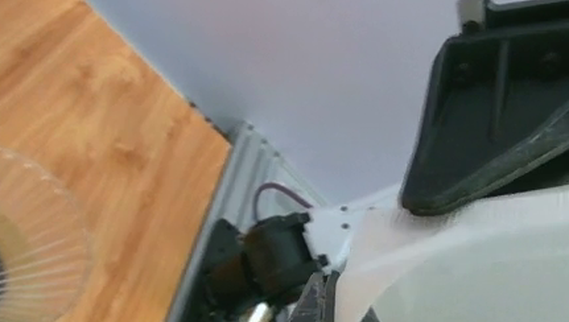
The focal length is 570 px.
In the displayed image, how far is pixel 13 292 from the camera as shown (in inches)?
12.31

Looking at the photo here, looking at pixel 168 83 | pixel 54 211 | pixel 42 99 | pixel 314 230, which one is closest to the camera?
pixel 54 211

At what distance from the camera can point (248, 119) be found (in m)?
0.89

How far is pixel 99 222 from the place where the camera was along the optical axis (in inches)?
22.97

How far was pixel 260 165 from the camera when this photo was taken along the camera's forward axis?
0.87 metres

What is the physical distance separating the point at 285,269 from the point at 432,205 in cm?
42.1

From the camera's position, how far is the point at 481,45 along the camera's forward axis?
0.655 feet

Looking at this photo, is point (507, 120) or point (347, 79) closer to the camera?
point (507, 120)

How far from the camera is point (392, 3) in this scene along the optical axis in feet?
2.49

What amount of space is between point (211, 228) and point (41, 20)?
0.969 feet

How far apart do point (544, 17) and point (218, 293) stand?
1.609 ft

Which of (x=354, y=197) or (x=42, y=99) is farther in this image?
(x=354, y=197)

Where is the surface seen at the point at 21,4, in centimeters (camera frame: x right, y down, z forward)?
(-27.6, -16.4, 65.1)

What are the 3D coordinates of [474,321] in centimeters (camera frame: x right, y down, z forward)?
(4.1, 3.5, 11.7)

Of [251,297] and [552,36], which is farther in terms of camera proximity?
[251,297]

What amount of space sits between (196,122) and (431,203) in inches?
26.18

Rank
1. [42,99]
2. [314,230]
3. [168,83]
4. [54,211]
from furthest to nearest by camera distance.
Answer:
1. [168,83]
2. [42,99]
3. [314,230]
4. [54,211]

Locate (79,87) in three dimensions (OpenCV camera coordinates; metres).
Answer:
(-0.221, -0.078, 0.656)

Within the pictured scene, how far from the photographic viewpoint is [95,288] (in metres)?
0.54

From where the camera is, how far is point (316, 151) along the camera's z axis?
35.96 inches

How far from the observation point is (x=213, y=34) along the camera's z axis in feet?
2.70

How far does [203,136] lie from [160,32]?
0.16 metres
